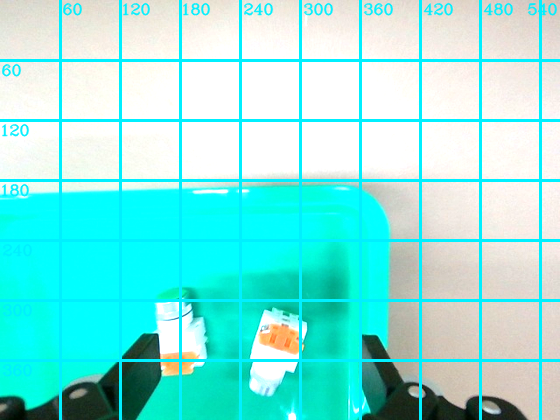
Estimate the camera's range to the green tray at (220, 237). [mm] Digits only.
276
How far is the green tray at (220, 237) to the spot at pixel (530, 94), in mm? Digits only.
261
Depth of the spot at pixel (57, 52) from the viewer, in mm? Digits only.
257
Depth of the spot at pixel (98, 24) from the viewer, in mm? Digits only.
252
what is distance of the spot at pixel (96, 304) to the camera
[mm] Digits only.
290
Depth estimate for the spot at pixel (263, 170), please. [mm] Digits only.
267
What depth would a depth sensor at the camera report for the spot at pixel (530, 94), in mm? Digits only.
251
